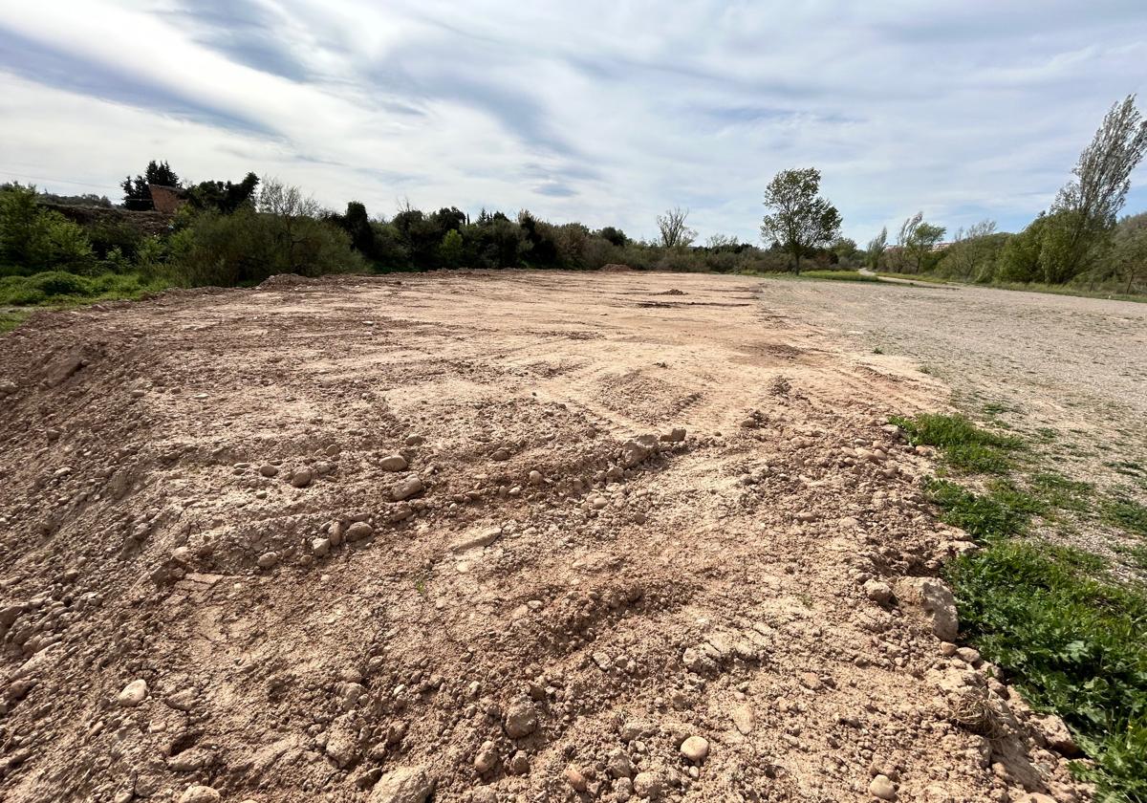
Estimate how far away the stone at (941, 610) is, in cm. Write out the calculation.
Edges: (931, 578), (947, 641)
Physical span ~ 28.5 cm
Span in pixels = sqrt((947 - 931)**2 + (641 - 578)**2) = 65 px
Focal length ~ 490 px
Distance from the camera = focal length * physical span / span in pixels = 490 * 28.5 / 65 = 214.8 cm
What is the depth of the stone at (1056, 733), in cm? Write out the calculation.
Edges: (1043, 715), (1069, 757)
Physical span ~ 16.6 cm
Span in pixels = sqrt((1069 - 1043)**2 + (757 - 715)**2) = 49 px
Distance from the camera = focal length * physical span / span in pixels = 490 * 16.6 / 49 = 166.0 cm
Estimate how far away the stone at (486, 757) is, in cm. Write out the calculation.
Edges: (493, 741), (480, 774)
Physical span ~ 11.7 cm
Span in pixels = sqrt((493 - 480)**2 + (774 - 741)**2) = 35 px
Distance from the camera = focal length * physical span / span in pixels = 490 * 11.7 / 35 = 163.8 cm
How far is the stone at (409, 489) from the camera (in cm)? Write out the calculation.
Edges: (389, 497), (423, 481)
Physical span ~ 22.0 cm
Span in pixels = sqrt((423 - 389)**2 + (497 - 481)**2) = 38 px
Distance from the camera = focal length * physical span / span in pixels = 490 * 22.0 / 38 = 283.7 cm
